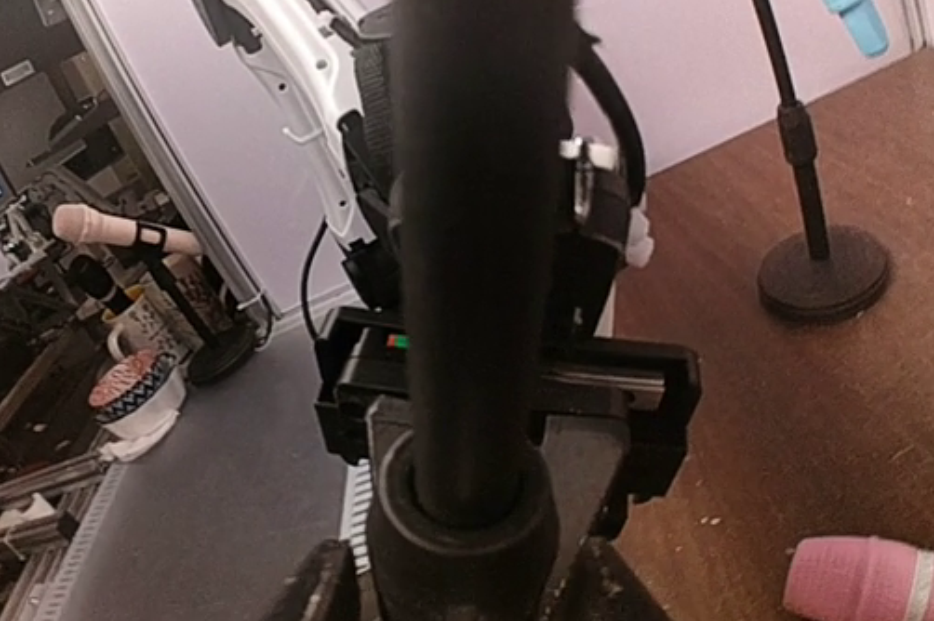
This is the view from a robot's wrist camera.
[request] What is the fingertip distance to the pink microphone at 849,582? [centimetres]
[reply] 23.1 cm
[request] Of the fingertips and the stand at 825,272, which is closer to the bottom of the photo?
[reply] the fingertips
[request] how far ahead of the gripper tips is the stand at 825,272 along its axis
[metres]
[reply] 0.311 m
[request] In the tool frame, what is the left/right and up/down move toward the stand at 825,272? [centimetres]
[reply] right: 27.9 cm and down: 11.1 cm
